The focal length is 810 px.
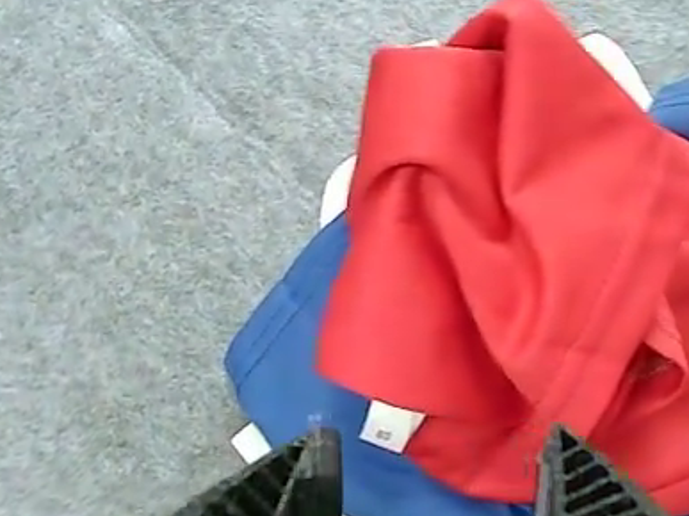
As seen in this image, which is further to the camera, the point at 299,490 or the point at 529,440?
the point at 529,440

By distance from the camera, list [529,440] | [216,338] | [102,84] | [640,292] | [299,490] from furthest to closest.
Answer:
[102,84], [216,338], [529,440], [640,292], [299,490]

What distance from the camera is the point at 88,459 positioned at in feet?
1.09

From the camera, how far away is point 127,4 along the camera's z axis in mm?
397

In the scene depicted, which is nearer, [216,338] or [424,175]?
[424,175]

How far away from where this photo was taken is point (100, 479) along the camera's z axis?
1.082 ft

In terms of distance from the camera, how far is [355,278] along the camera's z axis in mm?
248

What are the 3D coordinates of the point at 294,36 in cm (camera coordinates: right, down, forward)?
(-2.3, -10.3, 38.7)

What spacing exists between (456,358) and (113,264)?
178 millimetres

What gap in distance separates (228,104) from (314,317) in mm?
121

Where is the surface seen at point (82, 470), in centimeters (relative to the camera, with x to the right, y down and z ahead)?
(-10.7, 8.7, 33.1)

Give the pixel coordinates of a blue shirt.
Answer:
[353,495]

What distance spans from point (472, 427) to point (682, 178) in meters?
0.10

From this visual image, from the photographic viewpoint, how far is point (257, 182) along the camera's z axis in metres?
0.37

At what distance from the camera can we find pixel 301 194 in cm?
36.3

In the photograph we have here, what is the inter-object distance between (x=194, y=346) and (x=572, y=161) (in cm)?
18.2

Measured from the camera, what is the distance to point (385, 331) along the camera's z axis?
24.2cm

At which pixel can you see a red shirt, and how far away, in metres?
[565,255], 0.227 metres

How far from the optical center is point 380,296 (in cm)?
24.3
